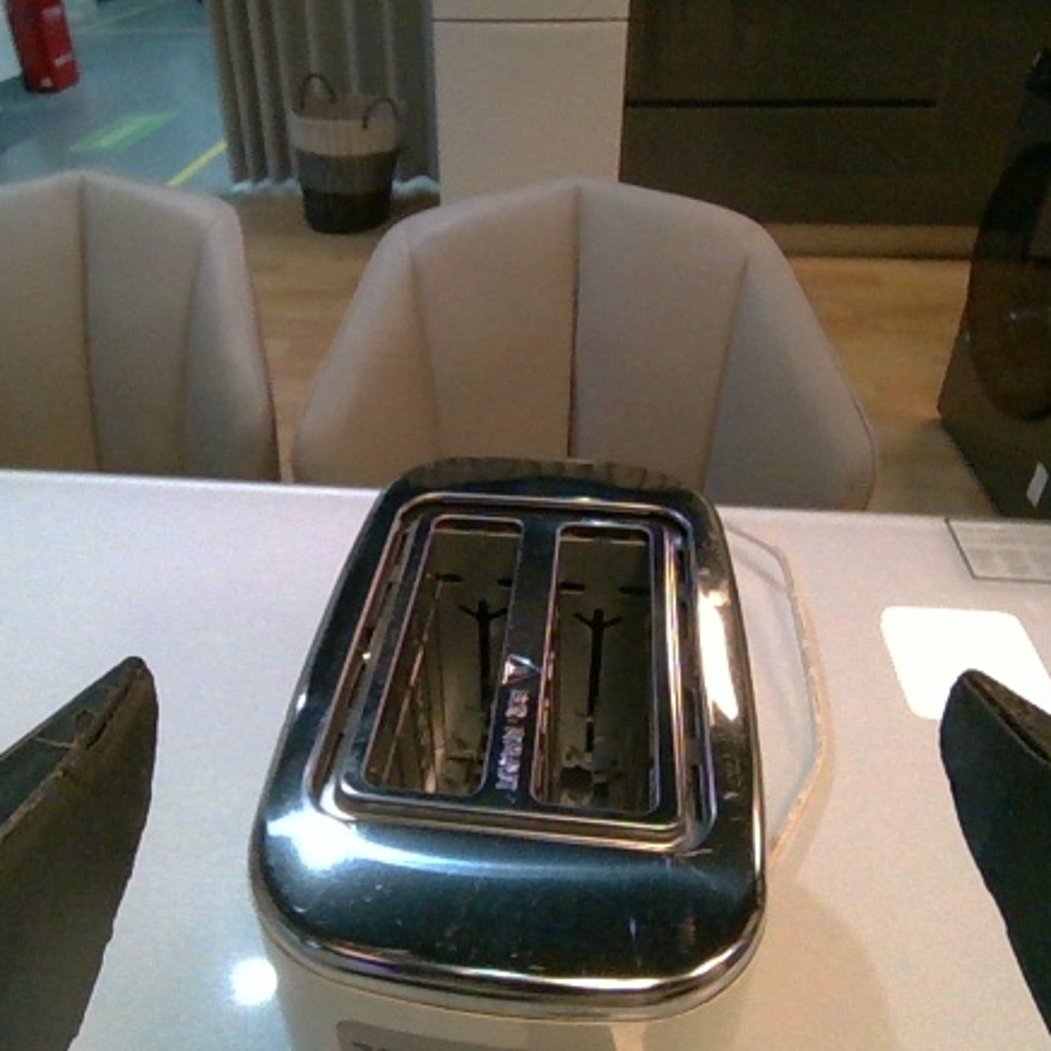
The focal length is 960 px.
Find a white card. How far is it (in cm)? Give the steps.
Location: (970, 652)
Endpoints: (892, 664), (1039, 658)
Span in pixels = sqrt((1039 - 892)^2 + (664 - 658)^2) = 147 px
Real span: about 9.6 cm
Distance = focal length * real span / span in pixels = 960 * 9.6 / 147 = 62.7 cm
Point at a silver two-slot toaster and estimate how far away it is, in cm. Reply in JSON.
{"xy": [515, 763], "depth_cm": 29.6}
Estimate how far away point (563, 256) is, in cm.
88.7
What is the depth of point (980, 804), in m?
0.093
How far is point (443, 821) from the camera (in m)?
0.279
